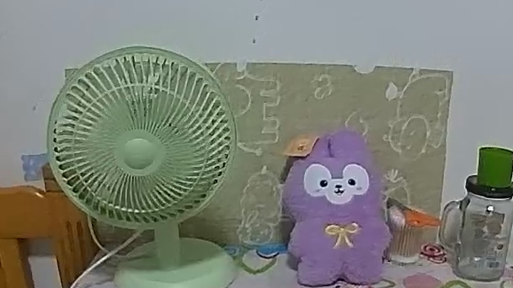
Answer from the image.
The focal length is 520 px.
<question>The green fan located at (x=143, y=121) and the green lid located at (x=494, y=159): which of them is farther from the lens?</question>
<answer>green lid</answer>
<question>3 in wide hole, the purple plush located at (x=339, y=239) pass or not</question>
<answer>nope</answer>
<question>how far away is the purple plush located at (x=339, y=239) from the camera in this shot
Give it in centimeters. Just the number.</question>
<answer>68.9</answer>
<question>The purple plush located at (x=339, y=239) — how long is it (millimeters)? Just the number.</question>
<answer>213</answer>
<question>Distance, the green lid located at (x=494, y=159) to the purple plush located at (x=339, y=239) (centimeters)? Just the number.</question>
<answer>23.7</answer>
